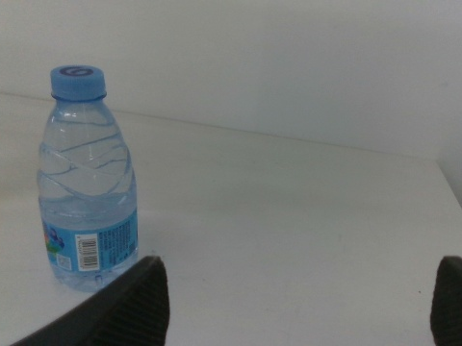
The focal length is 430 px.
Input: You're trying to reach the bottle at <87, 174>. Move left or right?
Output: Left
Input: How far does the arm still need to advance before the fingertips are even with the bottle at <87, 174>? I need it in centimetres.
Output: 16.9cm
